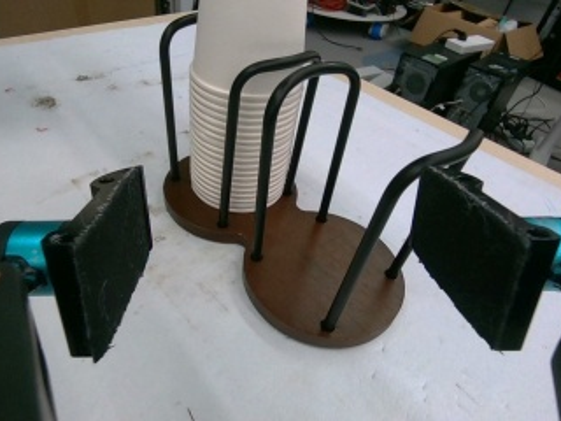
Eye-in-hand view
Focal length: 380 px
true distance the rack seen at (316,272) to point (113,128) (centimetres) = 25.0
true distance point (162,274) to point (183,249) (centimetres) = 2.5
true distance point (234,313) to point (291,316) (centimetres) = 3.6
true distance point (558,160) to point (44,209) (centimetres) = 197.5
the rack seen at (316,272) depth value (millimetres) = 249
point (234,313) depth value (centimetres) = 23.0
